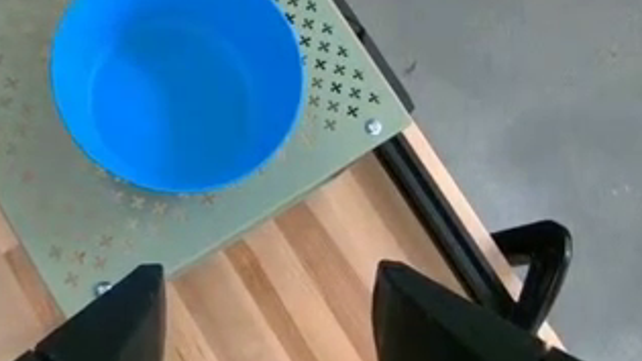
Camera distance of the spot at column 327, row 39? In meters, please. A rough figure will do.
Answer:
0.38
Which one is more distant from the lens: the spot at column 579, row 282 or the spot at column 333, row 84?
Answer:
spot at column 579, row 282
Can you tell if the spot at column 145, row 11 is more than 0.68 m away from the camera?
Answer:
no
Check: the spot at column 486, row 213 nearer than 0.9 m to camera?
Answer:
no
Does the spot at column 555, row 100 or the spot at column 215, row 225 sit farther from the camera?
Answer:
spot at column 555, row 100
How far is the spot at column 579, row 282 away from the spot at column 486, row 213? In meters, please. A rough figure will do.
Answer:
0.26
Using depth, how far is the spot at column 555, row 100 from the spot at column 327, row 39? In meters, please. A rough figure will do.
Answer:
1.40
